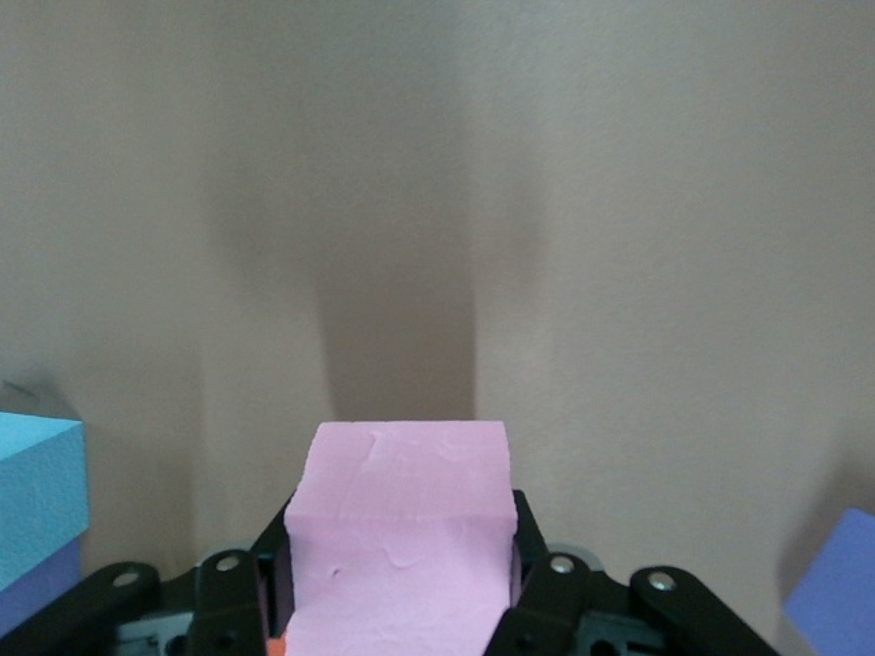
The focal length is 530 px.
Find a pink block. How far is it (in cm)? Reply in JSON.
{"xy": [402, 513], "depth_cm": 13.0}
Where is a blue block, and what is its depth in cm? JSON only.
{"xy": [44, 492], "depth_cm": 24.4}
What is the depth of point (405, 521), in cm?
12.9
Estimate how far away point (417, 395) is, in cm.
24.8
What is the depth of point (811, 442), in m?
0.236
